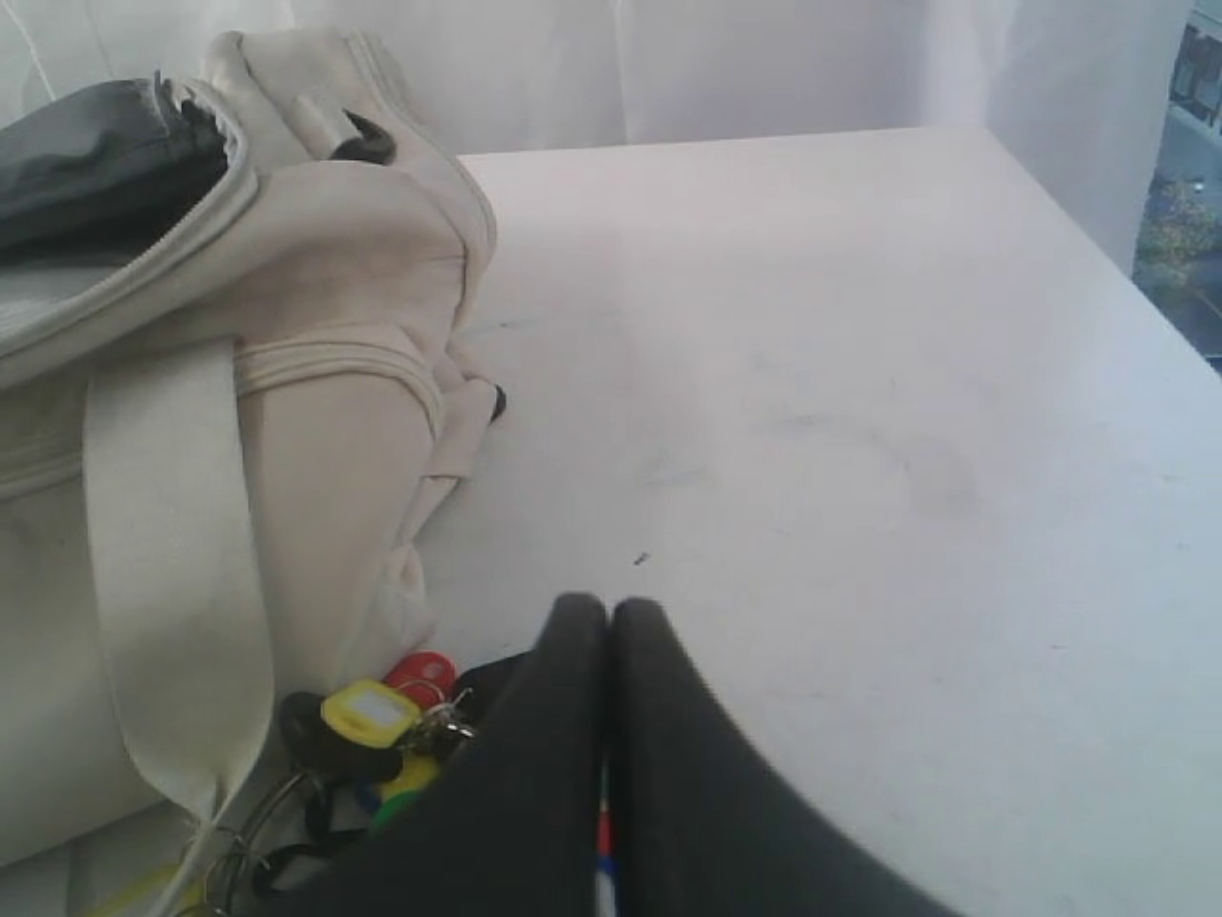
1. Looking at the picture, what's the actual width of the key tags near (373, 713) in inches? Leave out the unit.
0.9
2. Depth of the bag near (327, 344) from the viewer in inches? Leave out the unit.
10.8
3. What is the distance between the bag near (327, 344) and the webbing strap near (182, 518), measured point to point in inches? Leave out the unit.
2.5
